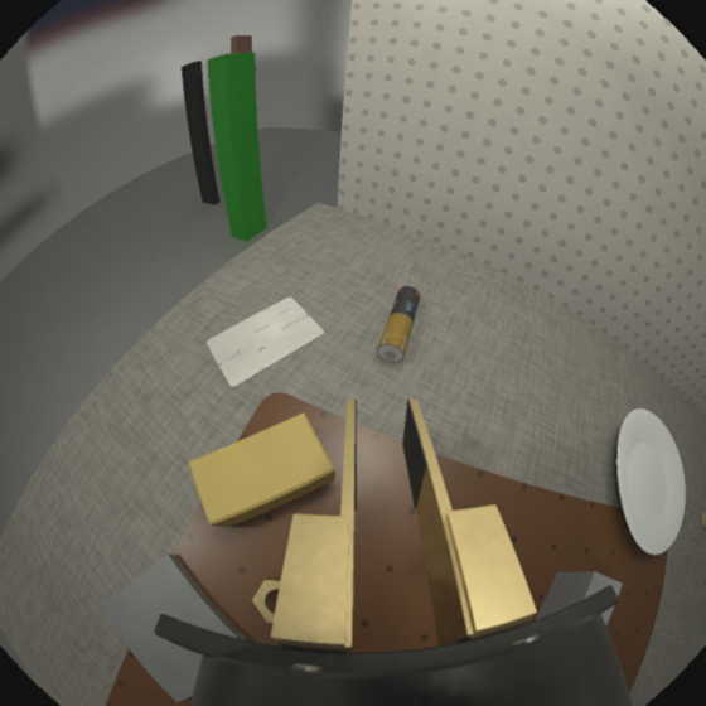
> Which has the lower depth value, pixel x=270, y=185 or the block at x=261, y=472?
block at x=261, y=472
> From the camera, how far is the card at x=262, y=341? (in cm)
22.0
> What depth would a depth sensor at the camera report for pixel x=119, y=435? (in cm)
15.9
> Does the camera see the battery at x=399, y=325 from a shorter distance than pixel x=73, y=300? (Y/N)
Y
